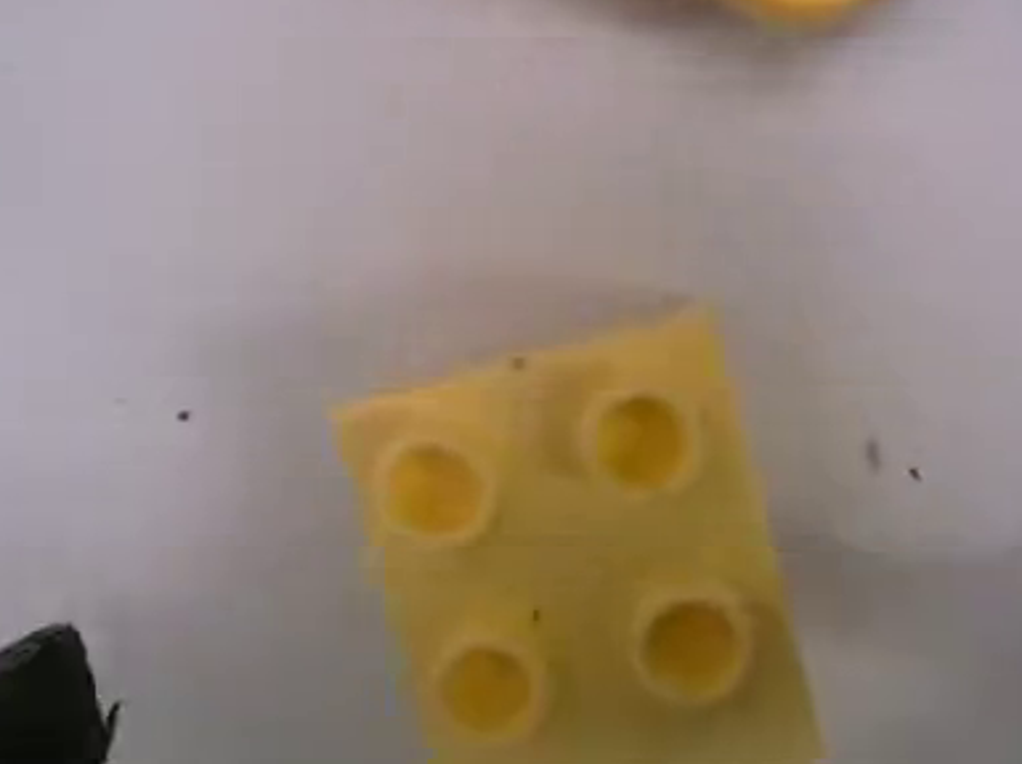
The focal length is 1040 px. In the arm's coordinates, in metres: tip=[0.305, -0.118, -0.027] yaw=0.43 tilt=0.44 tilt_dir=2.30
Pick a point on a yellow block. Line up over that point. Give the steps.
Yellow block: pixel (572, 550)
Going straight down, the gripper lands at: (604, 677)
Error right in the picture ≈ -0.001 m
Error up in the picture ≈ 0.015 m
Picture right, in the arm's axes = (cos(yaw), sin(yaw)) = (cos(0.43), sin(0.43)) = (0.909, 0.417)
Picture up, in the arm's axes = (-sin(yaw), cos(yaw)) = (-0.417, 0.909)
Move = error right × picture right + error up × picture up = -0.001 × (0.909, 0.417) + 0.015 × (-0.417, 0.909) = (-0.007, 0.013) m
New position = tip + move = (0.305, -0.118) + (-0.007, 0.013) = (0.298, -0.105) m
Length of the move = √((-0.007)² + 0.013²) = 0.015 m
Lined up before the move (within 0.02 m)? 0.015 < 0.02, so yes
